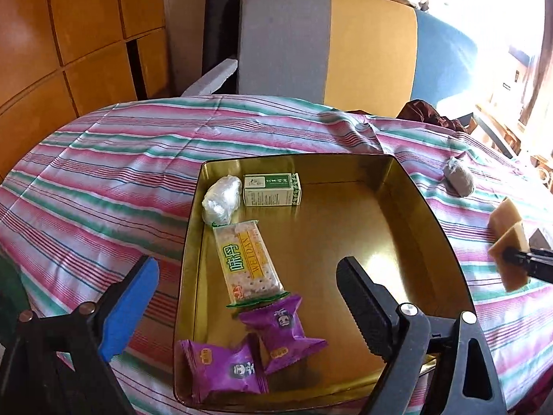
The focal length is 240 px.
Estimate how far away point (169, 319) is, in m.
0.209
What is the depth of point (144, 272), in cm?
9.5
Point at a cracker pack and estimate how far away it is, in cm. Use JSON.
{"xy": [246, 261], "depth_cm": 23.2}
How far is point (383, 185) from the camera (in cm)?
32.7
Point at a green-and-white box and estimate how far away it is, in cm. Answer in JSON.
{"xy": [271, 189], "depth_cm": 29.4}
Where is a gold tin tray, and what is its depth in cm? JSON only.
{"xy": [421, 229], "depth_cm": 24.1}
